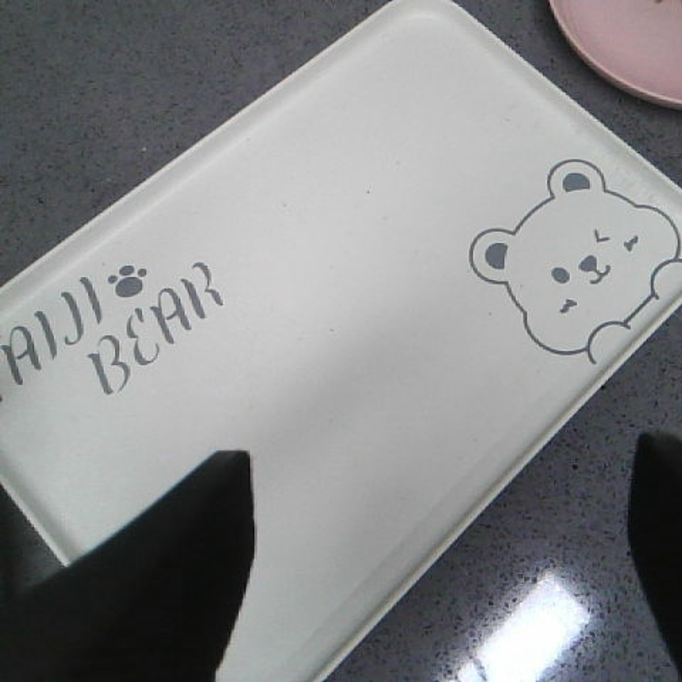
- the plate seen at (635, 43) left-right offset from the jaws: Right by 5 in.
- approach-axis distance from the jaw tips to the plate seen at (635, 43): 16 in.
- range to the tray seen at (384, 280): 16 in.
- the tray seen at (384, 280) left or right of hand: Left.
